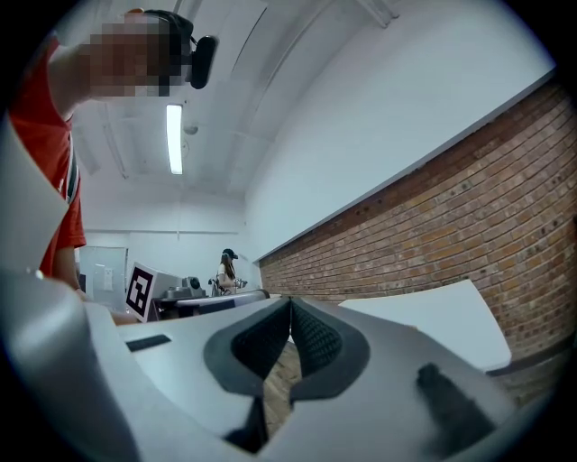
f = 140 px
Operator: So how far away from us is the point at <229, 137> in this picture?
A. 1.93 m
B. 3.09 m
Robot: A. 1.93 m
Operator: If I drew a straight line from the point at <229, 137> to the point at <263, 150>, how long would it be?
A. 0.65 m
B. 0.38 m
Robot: A. 0.65 m
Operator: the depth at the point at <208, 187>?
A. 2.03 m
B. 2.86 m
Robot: B. 2.86 m
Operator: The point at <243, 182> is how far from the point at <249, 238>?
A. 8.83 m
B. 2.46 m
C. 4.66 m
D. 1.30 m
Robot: D. 1.30 m
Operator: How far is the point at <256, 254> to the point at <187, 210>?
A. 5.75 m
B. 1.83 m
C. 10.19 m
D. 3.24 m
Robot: B. 1.83 m
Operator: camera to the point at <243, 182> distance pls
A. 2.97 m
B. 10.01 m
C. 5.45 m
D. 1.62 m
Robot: A. 2.97 m
